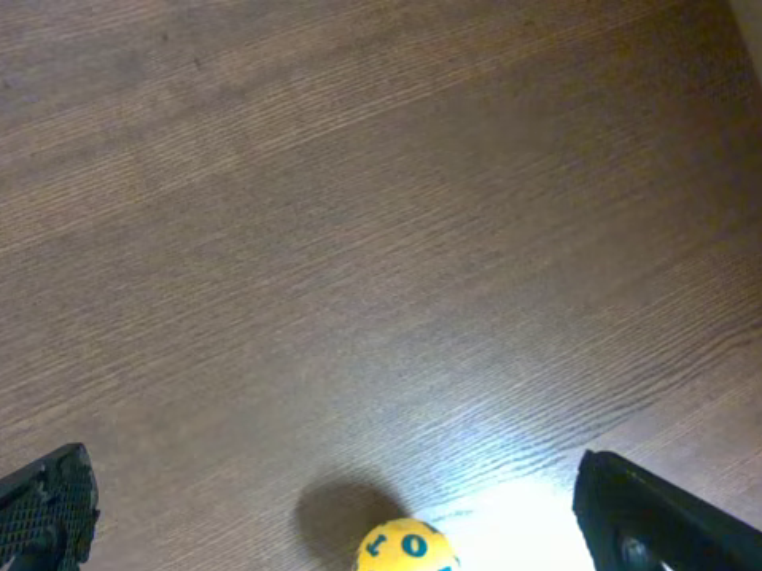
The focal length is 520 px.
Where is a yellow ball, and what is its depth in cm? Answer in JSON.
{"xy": [404, 547], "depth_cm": 28.4}
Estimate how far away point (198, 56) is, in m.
0.327
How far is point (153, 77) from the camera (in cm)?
32.0
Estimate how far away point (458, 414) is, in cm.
35.3
